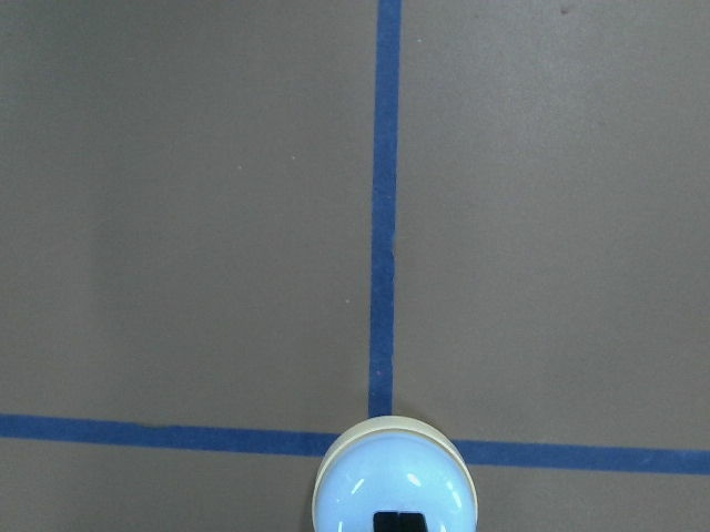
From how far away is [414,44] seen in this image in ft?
0.711

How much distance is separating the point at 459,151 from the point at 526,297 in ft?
0.220

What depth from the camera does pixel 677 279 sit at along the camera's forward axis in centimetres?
21.0

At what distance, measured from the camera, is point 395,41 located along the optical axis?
21.7 centimetres

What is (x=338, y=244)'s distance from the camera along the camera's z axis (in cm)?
21.5

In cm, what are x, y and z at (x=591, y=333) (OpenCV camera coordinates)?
(9.7, 2.8, 21.0)

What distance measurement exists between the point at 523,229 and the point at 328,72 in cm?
10.5

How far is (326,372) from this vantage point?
0.214 m

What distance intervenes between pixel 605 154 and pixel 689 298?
0.068 metres

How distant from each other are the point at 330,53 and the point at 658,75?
0.451 feet

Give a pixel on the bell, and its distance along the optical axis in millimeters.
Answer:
(397,483), 177 millimeters

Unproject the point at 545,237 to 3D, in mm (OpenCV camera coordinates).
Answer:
(79, -11, 212)

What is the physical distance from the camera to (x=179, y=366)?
216 millimetres

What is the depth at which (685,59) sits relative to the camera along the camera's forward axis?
0.212 meters

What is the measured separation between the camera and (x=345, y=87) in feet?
0.712
